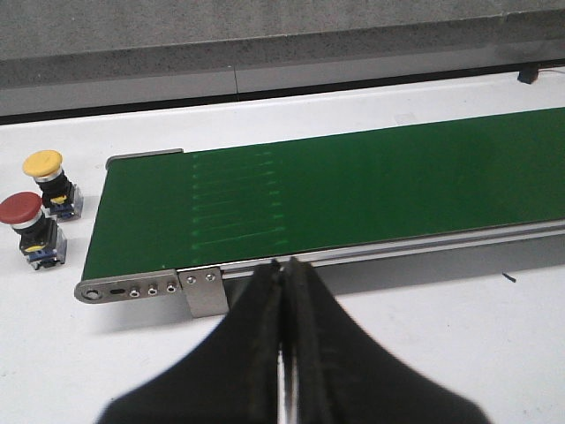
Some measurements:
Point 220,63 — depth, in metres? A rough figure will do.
About 0.60 metres.
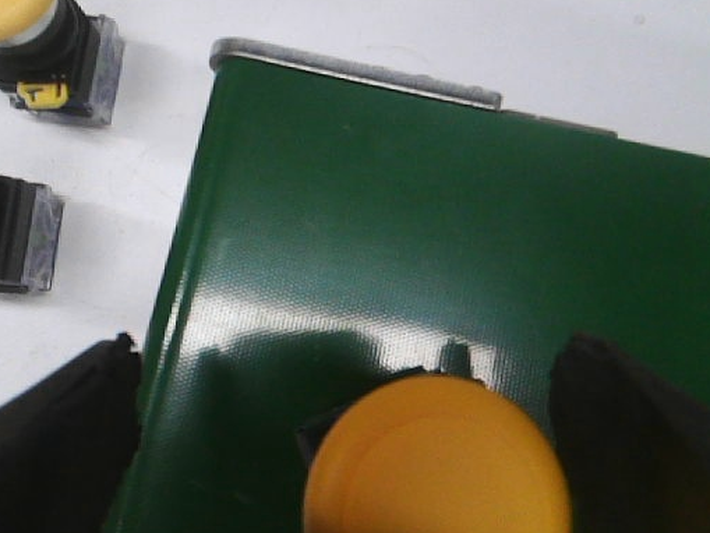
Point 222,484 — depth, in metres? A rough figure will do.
About 0.17 metres.
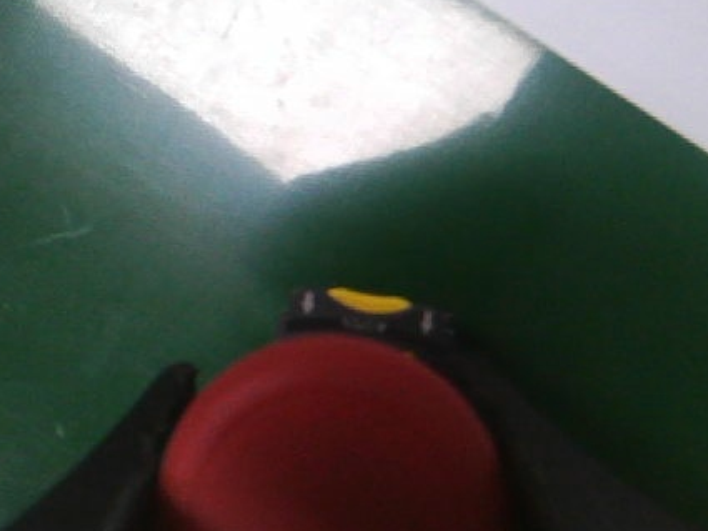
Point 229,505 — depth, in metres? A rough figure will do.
About 0.08 metres.
